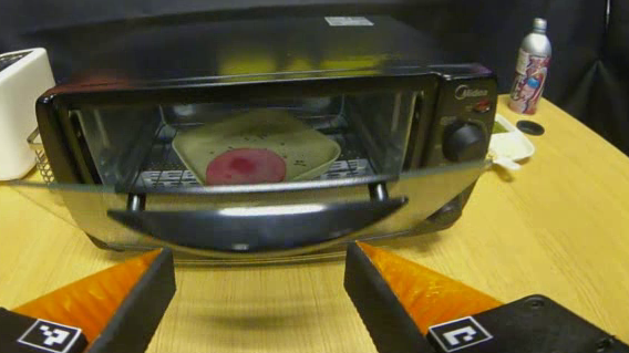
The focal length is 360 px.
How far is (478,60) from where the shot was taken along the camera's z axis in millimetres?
660

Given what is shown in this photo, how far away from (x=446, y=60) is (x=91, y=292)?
0.833 ft

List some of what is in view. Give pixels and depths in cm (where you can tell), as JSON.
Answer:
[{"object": "pale plate", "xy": [267, 139], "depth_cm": 35.8}, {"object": "handle", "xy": [267, 221]}, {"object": "black electric oven", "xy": [455, 95], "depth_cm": 21.8}, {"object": "wooden table", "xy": [577, 228]}]

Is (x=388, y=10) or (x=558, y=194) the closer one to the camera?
(x=558, y=194)

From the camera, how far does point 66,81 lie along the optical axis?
19.5 cm

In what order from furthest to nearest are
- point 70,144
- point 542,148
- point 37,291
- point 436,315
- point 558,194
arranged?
1. point 542,148
2. point 558,194
3. point 37,291
4. point 70,144
5. point 436,315

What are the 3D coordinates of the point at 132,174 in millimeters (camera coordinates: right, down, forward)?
(-169, 4, 303)

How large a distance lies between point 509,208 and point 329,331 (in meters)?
0.247

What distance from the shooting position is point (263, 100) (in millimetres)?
200

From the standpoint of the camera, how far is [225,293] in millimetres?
277

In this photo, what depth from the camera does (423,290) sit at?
116mm

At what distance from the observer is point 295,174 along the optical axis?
33.2cm

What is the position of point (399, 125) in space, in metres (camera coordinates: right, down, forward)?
(0.066, -0.042, 0.267)

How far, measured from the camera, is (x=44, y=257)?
0.271 metres

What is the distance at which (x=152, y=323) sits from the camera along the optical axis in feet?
0.376

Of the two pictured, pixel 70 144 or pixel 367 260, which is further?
pixel 70 144

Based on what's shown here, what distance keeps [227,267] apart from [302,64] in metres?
0.205

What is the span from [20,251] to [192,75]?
0.290 meters
